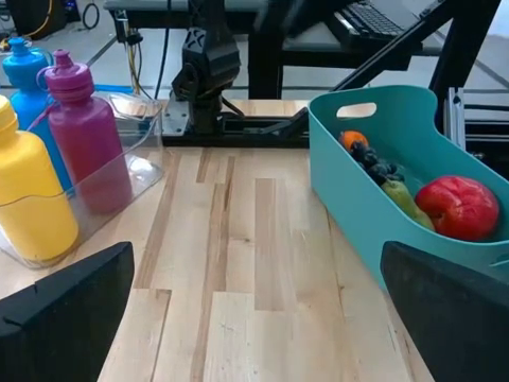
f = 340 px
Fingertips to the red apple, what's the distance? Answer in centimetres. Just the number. 34.4
